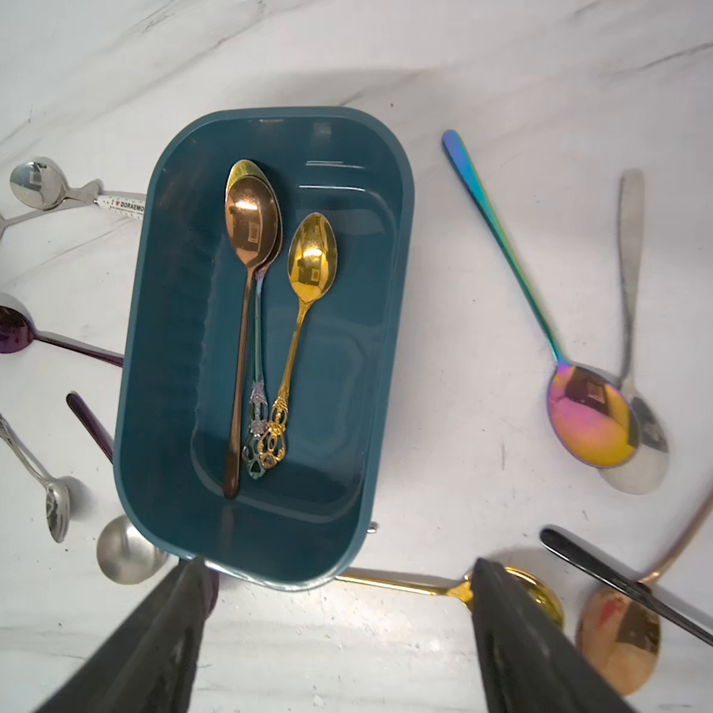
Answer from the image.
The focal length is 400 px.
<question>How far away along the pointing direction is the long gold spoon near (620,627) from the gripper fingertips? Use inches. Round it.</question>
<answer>3</answer>
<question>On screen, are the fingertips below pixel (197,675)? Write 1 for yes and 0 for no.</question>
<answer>0</answer>
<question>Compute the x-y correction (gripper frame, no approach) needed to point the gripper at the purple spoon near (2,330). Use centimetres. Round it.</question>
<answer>29 left, then 5 down</answer>
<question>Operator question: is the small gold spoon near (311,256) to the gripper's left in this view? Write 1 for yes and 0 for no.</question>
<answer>1</answer>
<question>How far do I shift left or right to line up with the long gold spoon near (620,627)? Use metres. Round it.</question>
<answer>0.15 right</answer>
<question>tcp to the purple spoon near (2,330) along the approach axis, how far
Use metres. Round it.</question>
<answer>0.26</answer>
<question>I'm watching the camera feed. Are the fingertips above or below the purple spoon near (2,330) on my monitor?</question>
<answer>below</answer>
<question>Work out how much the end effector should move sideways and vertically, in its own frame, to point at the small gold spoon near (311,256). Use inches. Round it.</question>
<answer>1 left, then 1 up</answer>
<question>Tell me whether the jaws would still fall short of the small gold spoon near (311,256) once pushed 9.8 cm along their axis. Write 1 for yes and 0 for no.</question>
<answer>1</answer>
